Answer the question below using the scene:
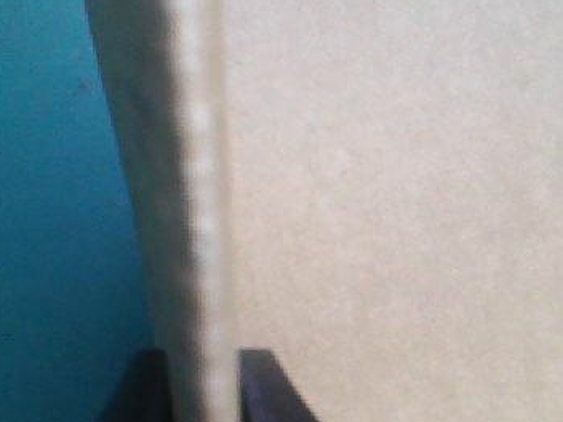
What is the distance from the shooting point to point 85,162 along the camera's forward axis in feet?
0.85

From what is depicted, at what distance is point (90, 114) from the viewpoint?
259 mm

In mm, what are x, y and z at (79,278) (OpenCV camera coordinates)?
(-67, 23, 259)

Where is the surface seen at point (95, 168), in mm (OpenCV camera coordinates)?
(-62, -14, 259)

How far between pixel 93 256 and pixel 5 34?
8.0 cm

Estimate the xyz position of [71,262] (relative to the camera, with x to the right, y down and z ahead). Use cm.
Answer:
(-7.0, 1.7, 25.9)

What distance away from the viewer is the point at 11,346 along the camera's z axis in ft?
0.84

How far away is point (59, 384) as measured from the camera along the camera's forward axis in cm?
25.9

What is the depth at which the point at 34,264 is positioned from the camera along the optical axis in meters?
0.26

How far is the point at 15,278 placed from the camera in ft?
0.84

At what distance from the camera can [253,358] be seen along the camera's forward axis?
0.368ft

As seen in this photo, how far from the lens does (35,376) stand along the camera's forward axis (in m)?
0.26

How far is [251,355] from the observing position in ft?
0.38
